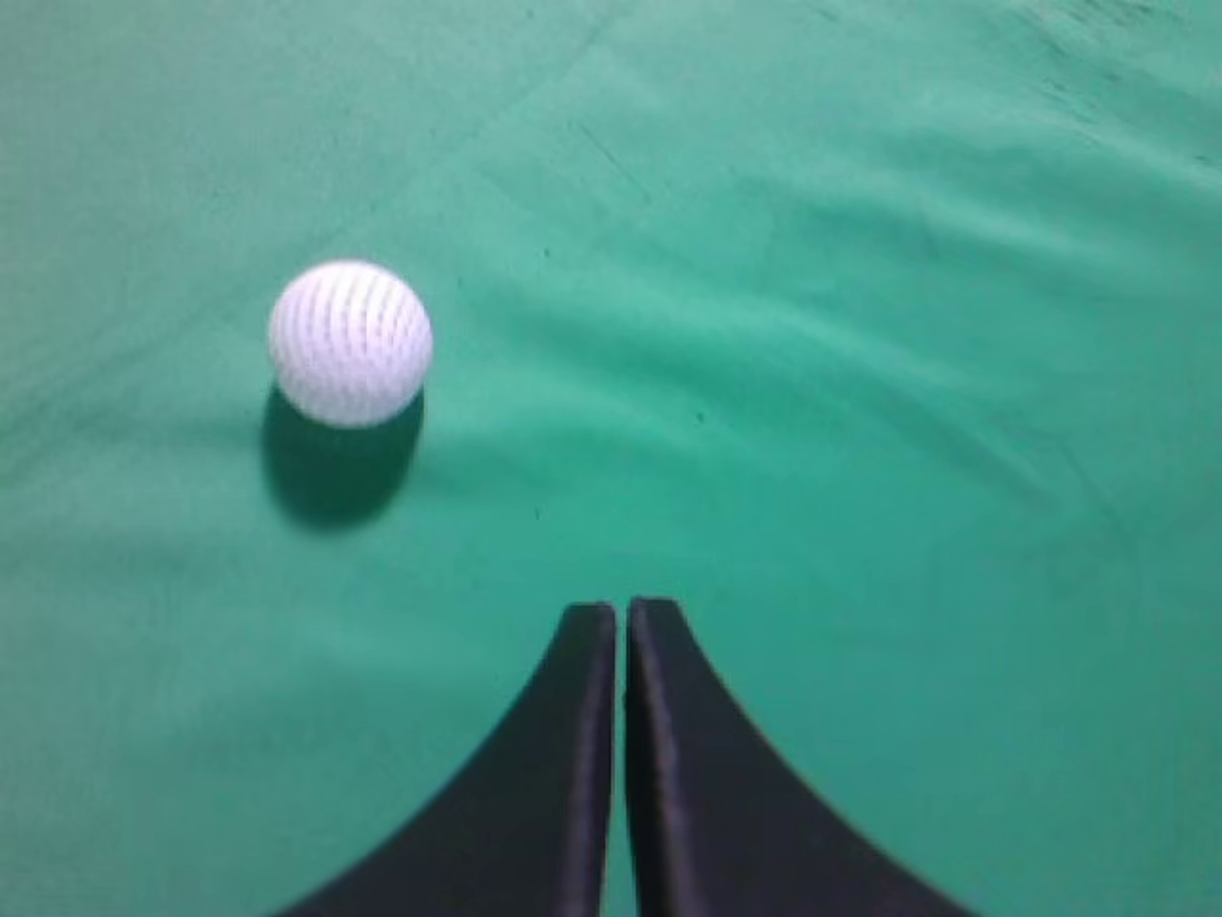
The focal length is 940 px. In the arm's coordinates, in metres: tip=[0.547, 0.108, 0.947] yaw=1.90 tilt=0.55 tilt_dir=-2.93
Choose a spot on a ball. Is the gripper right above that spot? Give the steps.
Ball: at (350, 329)
Spot straight below the gripper: (585, 629)
Error right in the image ≈ -0.059 m
Error up in the image ≈ 0.071 m
Image right, in the arm's axes = (cos(yaw), sin(yaw)) = (cos(1.90), sin(1.90)) = (-0.323, 0.946)
Image up, in the arm's axes = (-sin(yaw), cos(yaw)) = (-0.946, -0.323)
Move = error right · image right + error up · image up = -0.059 · (-0.323, 0.946) + 0.071 · (-0.946, -0.323) = (-0.048, -0.079) m
Target = tip + move = (0.547, 0.108) + (-0.048, -0.079) = (0.499, 0.029) m
Distance to move = √((-0.048)² + (-0.079)²) = 0.092 m
Lined up (within 0.02 m)? 0.092 ≥ 0.02, so no
